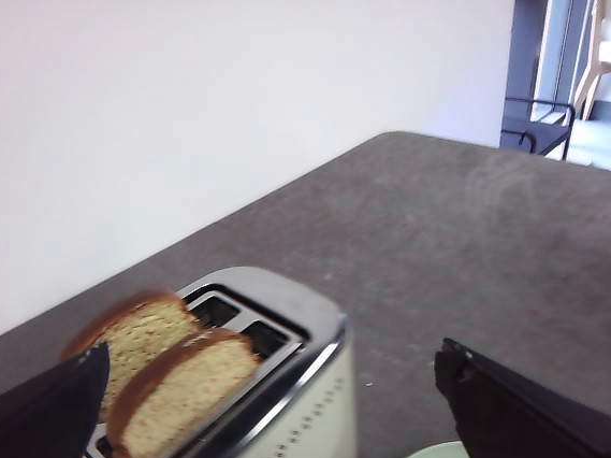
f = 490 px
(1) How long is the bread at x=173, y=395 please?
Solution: 10.0 cm
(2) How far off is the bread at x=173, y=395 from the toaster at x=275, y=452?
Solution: 8.0 cm
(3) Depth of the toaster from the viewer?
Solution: 31.7 cm
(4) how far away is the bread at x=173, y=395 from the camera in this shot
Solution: 29.1 cm
